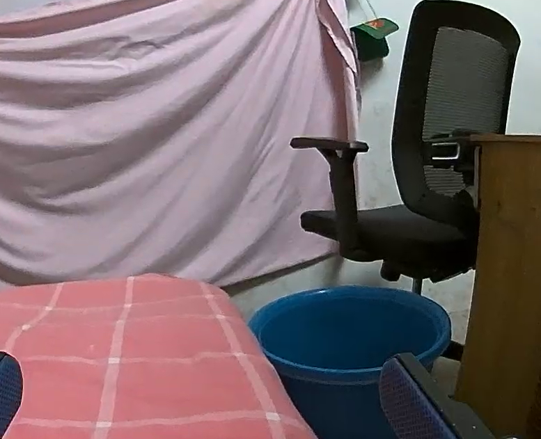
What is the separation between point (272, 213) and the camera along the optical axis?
1395 mm

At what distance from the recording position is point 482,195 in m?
0.796

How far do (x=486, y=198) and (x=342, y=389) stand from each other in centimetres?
56.6

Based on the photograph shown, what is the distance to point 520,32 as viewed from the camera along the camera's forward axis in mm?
1623

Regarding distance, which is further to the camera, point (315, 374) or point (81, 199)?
point (81, 199)

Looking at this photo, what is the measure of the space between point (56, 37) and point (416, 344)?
1.266 m

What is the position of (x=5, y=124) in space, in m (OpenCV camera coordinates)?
(-0.791, -0.300, 1.093)

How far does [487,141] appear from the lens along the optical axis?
0.757 m

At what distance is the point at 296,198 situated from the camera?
4.658ft

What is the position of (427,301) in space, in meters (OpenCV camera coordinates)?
(0.220, 0.110, 0.560)

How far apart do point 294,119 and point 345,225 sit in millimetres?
580

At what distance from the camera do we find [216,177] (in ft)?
4.339

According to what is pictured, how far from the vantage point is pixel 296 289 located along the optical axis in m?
1.479

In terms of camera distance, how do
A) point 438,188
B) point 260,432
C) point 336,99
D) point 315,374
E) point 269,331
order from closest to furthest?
1. point 260,432
2. point 315,374
3. point 269,331
4. point 438,188
5. point 336,99

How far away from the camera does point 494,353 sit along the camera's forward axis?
2.457 feet

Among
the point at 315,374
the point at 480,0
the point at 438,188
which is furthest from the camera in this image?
the point at 480,0

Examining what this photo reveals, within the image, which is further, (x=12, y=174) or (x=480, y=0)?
(x=480, y=0)

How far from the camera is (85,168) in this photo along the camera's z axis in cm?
120.1

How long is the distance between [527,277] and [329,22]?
1.033 meters

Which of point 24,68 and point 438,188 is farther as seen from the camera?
point 24,68

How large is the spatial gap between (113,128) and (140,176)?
0.561ft

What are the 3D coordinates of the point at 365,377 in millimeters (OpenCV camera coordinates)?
(99, 154, 397)

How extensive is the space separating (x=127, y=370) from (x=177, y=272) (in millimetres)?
1043
